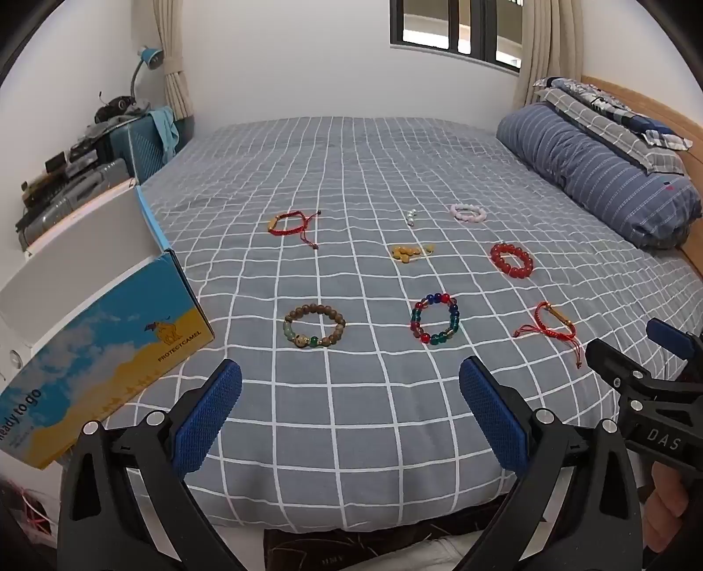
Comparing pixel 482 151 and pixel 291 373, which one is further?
pixel 482 151

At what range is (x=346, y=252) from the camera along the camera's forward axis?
1.180ft

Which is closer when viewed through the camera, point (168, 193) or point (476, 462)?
point (476, 462)

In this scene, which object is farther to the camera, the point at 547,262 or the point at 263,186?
the point at 263,186

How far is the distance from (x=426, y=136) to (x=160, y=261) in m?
1.080

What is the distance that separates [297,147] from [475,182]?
0.609 m

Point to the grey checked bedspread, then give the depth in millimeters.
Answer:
(352, 439), 185 millimeters

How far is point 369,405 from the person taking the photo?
206mm

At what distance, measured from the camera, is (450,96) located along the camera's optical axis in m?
1.010

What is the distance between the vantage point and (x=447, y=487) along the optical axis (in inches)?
6.02

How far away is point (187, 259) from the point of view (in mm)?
352

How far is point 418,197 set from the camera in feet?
1.728

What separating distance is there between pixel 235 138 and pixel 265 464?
3.784 ft

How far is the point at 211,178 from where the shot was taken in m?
0.661

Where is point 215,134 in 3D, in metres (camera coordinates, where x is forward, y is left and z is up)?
(0.974, 0.609, 0.703)

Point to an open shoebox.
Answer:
[105, 334]

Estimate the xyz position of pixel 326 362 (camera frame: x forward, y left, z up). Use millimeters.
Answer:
(235, 20, -66)

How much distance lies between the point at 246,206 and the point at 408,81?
1.054 m

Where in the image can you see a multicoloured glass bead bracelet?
(434, 318)

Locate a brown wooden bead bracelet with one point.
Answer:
(313, 326)

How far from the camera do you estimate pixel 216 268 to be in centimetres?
33.4
